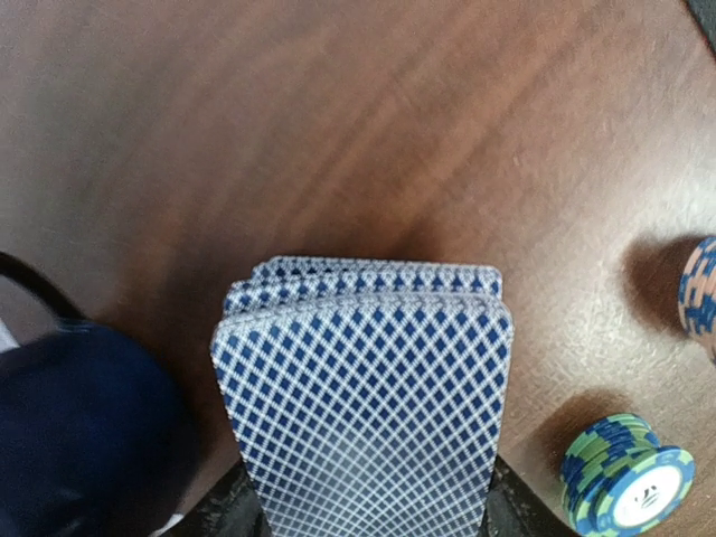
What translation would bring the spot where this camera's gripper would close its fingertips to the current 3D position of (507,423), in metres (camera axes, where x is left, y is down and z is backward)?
(-0.045, -0.005, -0.021)

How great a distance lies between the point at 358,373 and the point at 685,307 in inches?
4.36

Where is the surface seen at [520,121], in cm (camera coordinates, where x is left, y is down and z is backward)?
(-4.3, -4.5, -9.5)

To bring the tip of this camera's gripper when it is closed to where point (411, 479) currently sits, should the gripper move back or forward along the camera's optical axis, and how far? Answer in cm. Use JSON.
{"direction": "back", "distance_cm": 1.8}

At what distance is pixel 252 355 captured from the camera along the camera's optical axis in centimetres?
6.8

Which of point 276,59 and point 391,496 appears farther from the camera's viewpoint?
point 276,59

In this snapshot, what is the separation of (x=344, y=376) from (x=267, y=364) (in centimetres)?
1.5

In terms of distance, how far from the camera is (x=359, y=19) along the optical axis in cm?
9.2

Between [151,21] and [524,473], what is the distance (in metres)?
0.212

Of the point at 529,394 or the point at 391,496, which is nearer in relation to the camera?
the point at 391,496

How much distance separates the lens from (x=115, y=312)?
0.121 m

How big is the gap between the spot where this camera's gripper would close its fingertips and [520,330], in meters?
0.060

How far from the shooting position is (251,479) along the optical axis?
0.076 m

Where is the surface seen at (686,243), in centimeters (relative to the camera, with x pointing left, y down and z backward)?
(-10.7, -1.2, -9.5)

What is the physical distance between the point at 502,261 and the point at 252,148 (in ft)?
0.264

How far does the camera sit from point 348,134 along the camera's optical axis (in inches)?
3.95

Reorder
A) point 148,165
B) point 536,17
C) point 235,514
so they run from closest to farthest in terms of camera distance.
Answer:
point 235,514, point 536,17, point 148,165

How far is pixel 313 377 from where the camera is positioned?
0.069 metres

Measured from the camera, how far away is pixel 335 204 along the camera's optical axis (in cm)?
10.5

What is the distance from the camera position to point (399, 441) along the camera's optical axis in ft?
0.237

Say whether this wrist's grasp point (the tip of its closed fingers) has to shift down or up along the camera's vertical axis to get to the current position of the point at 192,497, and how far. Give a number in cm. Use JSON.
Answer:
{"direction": "down", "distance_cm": 4.4}

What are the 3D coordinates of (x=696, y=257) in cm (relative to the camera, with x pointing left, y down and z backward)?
(-10.9, -0.7, -9.2)

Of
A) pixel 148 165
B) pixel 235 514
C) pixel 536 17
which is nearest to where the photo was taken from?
pixel 235 514

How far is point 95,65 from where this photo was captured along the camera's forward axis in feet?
0.334

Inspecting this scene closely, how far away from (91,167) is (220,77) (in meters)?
0.062

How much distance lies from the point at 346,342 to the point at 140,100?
0.363 ft
